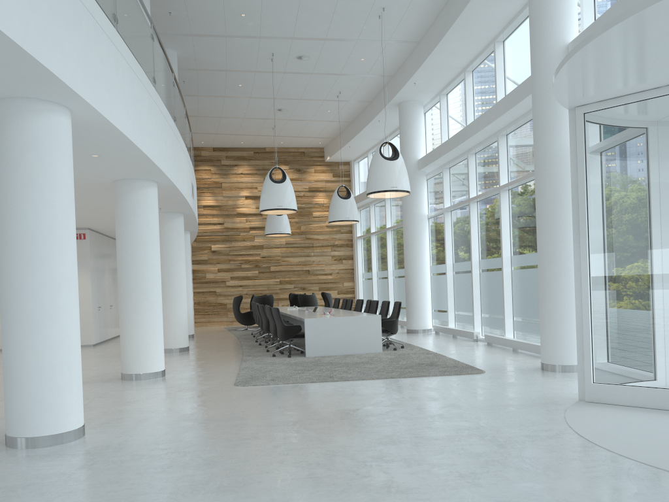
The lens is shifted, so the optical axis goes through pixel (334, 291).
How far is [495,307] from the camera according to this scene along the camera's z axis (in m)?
12.4

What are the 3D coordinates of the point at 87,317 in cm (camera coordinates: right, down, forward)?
(-643, 68, 1510)

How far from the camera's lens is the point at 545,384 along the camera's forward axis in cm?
726

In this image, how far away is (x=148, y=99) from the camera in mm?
7655

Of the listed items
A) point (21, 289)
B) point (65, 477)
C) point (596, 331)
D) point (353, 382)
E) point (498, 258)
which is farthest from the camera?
point (498, 258)

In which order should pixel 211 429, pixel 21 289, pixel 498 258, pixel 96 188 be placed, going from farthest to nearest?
pixel 498 258, pixel 96 188, pixel 211 429, pixel 21 289

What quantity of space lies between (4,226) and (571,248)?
689cm

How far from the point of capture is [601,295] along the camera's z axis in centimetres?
604

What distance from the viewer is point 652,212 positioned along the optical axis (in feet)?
18.7

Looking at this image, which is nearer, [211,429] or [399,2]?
[211,429]

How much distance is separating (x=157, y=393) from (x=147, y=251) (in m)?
2.41

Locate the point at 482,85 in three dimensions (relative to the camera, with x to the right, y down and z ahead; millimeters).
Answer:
(3217, -4459, 12594)

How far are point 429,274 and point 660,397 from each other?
10.7 metres

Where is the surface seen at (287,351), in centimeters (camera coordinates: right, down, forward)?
(-96, 125, 1194)

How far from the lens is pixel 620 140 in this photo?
5866 millimetres

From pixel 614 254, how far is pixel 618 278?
0.82 ft

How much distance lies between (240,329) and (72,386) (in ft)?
45.3

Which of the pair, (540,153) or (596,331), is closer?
(596,331)

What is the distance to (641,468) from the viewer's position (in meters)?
3.97

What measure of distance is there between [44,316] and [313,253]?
17.4m

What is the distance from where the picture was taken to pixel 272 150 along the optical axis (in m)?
22.0

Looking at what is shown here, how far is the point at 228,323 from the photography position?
21777 millimetres

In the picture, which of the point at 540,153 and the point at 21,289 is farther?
the point at 540,153
